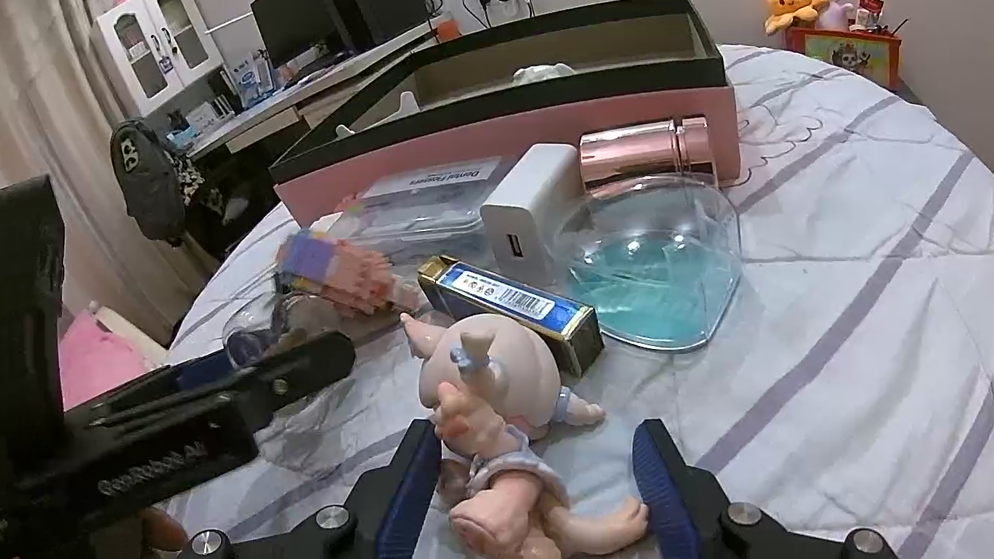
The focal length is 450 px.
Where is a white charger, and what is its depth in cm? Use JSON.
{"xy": [529, 214], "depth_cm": 15.7}
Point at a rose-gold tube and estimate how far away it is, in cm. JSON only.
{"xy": [645, 155], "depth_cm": 15.6}
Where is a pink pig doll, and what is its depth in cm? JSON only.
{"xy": [500, 403], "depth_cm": 10.3}
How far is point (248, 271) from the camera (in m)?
0.278
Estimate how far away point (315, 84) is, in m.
1.068
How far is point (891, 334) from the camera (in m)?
0.108
